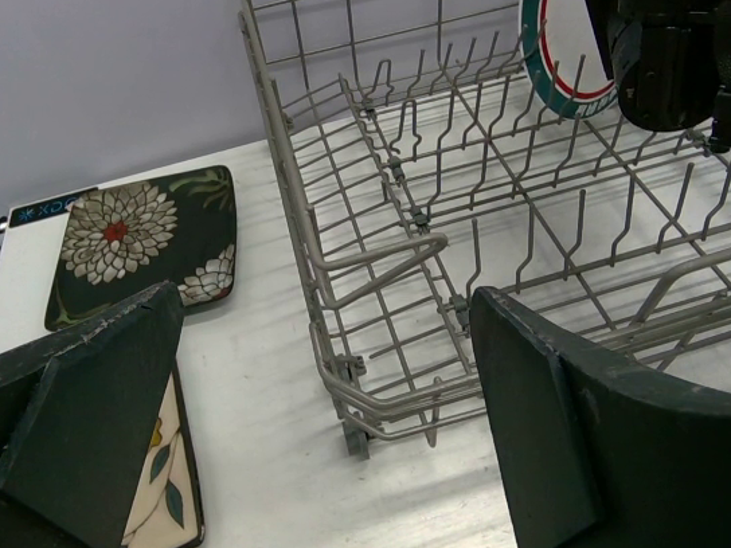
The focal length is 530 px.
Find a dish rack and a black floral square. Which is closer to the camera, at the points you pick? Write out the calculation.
Dish rack: at (634, 235), depth ≈ 50.4 cm
Black floral square: at (144, 233), depth ≈ 58.7 cm
Compare the depths: 50.4 < 58.7
Answer: dish rack
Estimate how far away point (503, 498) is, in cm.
38.4
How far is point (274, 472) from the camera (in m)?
0.42
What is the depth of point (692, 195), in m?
0.52
